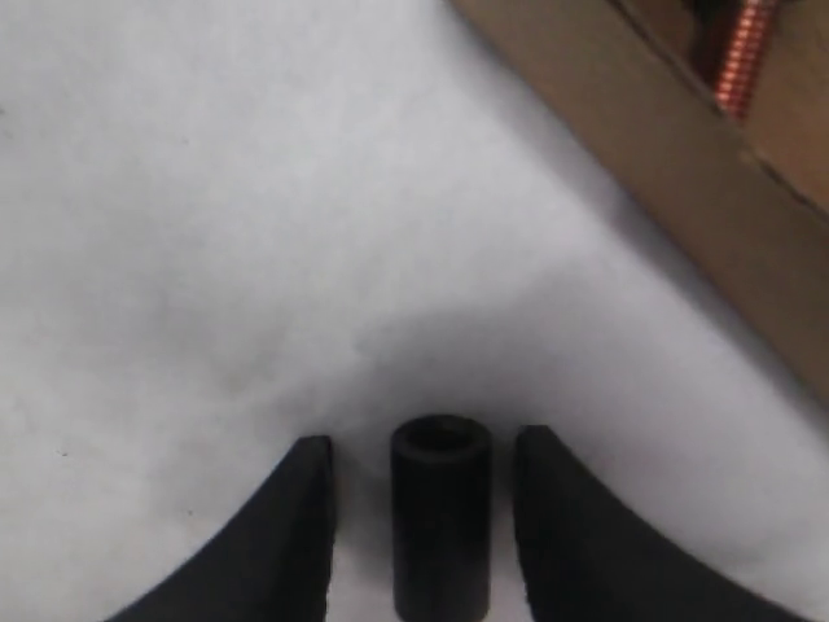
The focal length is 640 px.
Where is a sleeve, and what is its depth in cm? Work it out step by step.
Location: (442, 531)
Endpoints: (393, 518), (490, 518)
Span in the image = 490 - 393 = 97 px
Actual span ≈ 1.6 cm
Distance = focal length * actual span / span in the image = 640 * 1.6 / 97 = 10.6 cm
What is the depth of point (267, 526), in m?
0.08
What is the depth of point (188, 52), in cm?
10.6
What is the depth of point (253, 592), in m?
0.07
